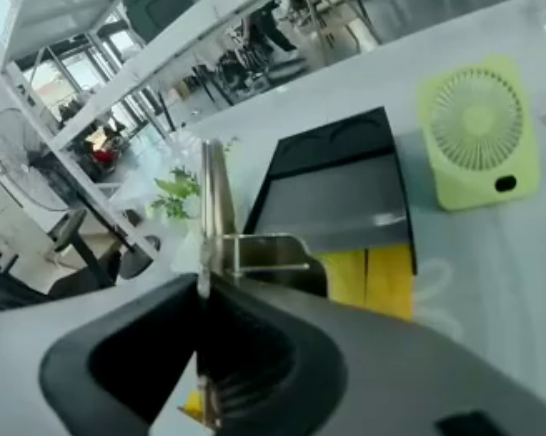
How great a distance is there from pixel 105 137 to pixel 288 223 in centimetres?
471.7

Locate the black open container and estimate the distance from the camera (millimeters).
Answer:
[335,180], 369 millimeters

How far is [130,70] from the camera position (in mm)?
443

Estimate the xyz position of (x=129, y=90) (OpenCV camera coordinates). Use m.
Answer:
(-0.359, -0.317, 0.509)

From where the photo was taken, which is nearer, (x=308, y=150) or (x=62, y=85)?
(x=308, y=150)

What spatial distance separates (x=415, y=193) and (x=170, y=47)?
0.504 m

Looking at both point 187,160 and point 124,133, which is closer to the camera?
point 187,160

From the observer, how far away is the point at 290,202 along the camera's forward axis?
15.11 inches

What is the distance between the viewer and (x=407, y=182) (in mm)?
380

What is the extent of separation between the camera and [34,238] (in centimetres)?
245.4

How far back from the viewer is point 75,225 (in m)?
0.791

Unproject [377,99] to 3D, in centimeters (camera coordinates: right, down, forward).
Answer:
(28.3, -28.8, 61.1)

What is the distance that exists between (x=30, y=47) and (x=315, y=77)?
1.234 m

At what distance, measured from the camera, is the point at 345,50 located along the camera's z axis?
215.1 centimetres

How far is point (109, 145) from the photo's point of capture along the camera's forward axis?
367.8 centimetres

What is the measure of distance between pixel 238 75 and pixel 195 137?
7.332 ft

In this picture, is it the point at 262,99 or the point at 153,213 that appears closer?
the point at 153,213

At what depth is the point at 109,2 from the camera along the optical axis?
2.370 ft
